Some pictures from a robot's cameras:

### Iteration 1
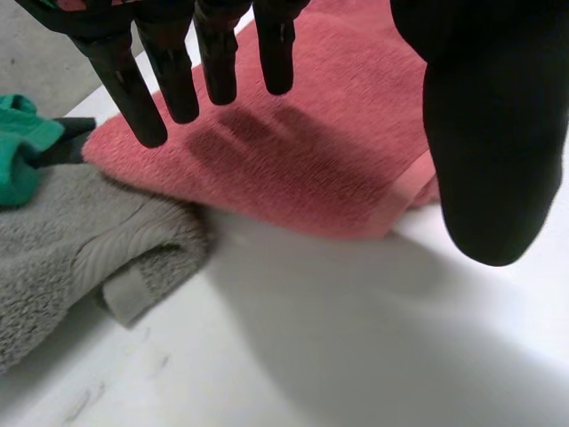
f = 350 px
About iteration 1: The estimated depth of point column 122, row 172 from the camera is 200mm.

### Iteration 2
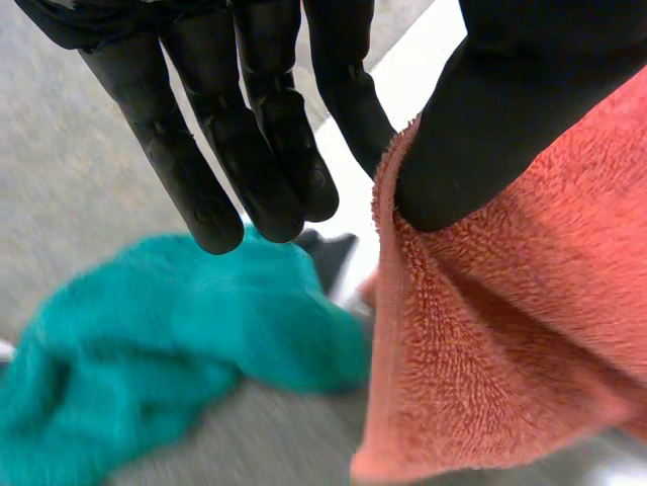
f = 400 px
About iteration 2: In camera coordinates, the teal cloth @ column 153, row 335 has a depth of 219mm.
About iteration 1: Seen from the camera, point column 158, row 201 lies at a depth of 197mm.
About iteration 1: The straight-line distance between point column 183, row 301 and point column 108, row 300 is 36mm.
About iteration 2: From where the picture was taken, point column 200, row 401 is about 219mm away.
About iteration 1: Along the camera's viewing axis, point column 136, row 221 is 185mm out.
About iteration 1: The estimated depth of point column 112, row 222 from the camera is 190mm.
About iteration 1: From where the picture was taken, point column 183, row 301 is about 177mm away.
